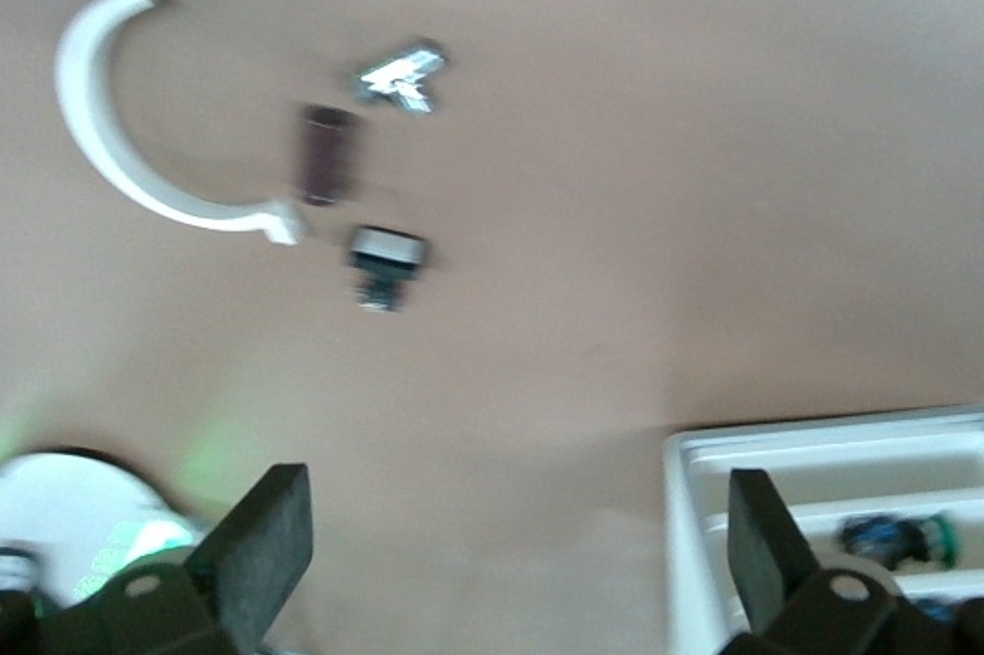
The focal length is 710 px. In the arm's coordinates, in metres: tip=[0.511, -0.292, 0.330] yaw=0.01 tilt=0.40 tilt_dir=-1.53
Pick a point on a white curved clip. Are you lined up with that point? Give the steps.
White curved clip: at (87, 43)
Spot straight below the gripper: (538, 92)
Error right in the picture ≈ -0.275 m
Error up in the picture ≈ 0.043 m
Picture right, in the arm's axes = (cos(yaw), sin(yaw)) = (cos(0.01), sin(0.01)) = (1.000, 0.010)
Picture up, in the arm's axes = (-sin(yaw), cos(yaw)) = (-0.010, 1.000)
Move = error right * picture right + error up * picture up = -0.275 * (1.000, 0.010) + 0.043 * (-0.010, 1.000) = (-0.275, 0.040) m
Target = tip + move = (0.511, -0.292) + (-0.275, 0.040) = (0.236, -0.252) m
Distance to move = sqrt((-0.275)^2 + 0.040^2) = 0.278 m
Lined up (within 0.02 m)? 0.278 >= 0.02, so no
